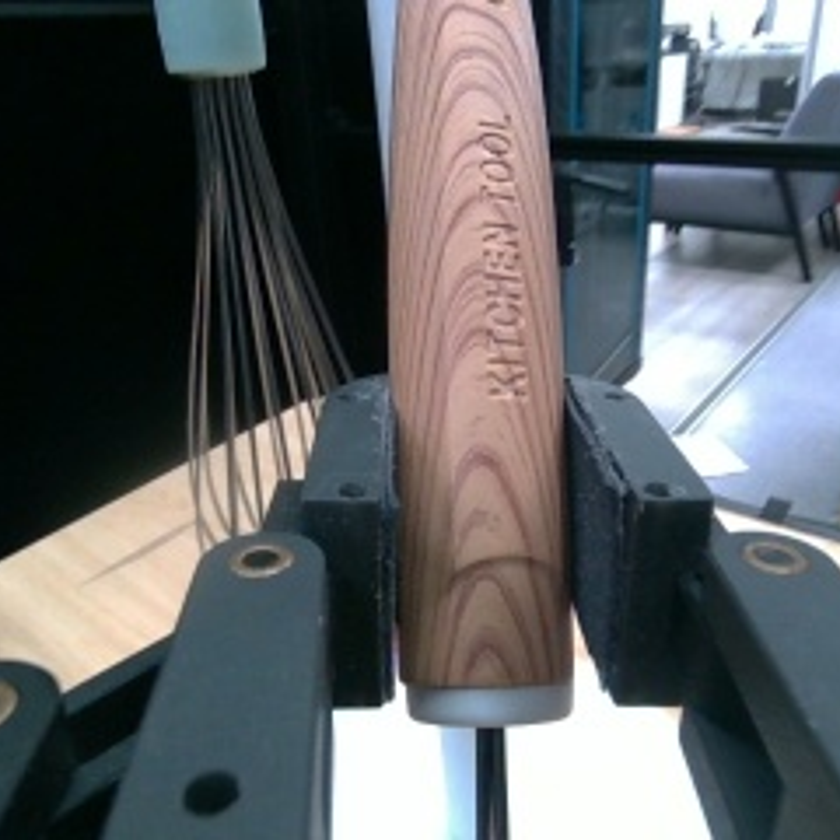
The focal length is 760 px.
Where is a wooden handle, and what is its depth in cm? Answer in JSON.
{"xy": [474, 239], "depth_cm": 9.6}
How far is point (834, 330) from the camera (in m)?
2.545
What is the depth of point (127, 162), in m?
1.225
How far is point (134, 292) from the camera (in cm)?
130.0
